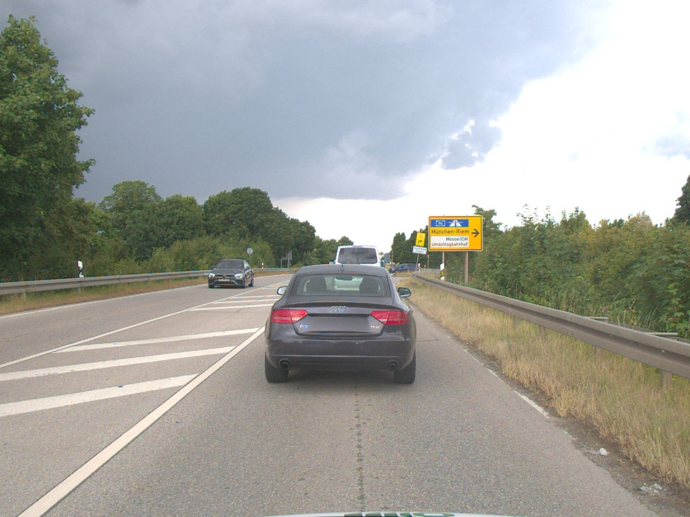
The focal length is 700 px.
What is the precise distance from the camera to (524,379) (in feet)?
27.7

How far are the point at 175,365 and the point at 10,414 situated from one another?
3.05 meters

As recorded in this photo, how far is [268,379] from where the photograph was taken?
866cm

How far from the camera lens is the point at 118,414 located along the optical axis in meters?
6.73

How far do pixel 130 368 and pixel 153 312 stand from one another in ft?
33.8

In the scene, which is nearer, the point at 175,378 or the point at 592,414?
the point at 592,414

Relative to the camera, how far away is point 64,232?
3240 centimetres

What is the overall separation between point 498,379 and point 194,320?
32.2 feet

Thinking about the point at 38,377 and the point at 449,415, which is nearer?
the point at 449,415

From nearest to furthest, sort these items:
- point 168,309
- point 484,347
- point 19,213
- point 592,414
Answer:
point 592,414 → point 484,347 → point 168,309 → point 19,213

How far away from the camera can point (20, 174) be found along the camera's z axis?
72.8ft

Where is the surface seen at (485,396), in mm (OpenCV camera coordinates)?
(1562, 1458, 7712)

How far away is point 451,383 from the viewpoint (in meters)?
8.43

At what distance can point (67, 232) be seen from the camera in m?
32.1

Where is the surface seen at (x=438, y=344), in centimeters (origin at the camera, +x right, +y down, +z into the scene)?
(165, 145, 1222)

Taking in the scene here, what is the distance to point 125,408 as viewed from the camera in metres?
6.98

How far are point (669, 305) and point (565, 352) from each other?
231 cm

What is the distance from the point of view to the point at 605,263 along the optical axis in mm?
35981

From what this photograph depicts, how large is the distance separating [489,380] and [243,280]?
28016 millimetres

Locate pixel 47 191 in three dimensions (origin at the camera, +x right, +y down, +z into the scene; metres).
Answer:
(-9.98, -2.13, 23.66)

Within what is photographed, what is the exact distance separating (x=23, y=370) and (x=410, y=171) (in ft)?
76.3

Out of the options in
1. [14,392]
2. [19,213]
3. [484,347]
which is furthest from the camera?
[19,213]

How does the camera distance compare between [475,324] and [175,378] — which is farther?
[475,324]
